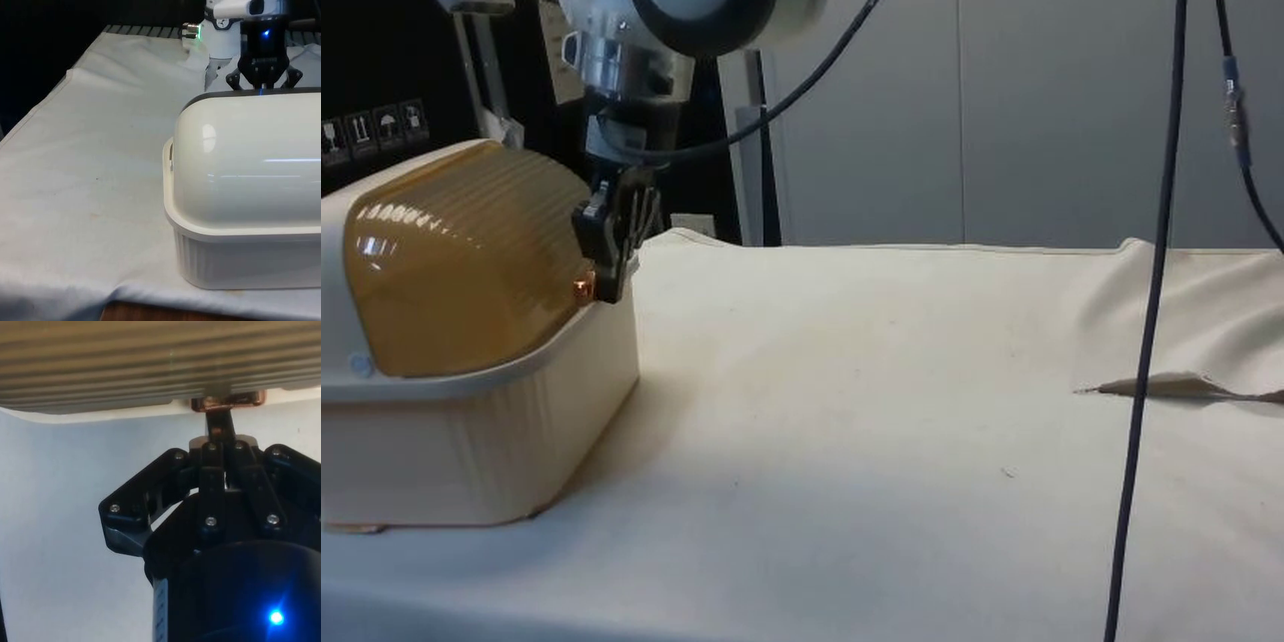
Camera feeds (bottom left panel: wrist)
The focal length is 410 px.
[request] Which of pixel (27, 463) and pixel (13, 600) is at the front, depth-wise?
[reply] Pixel (27, 463).
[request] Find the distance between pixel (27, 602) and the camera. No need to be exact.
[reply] 520 millimeters.
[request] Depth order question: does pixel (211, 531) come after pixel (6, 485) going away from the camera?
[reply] No.
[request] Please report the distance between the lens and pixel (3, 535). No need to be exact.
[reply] 483 millimeters.
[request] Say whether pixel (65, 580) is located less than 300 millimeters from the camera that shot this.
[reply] No.
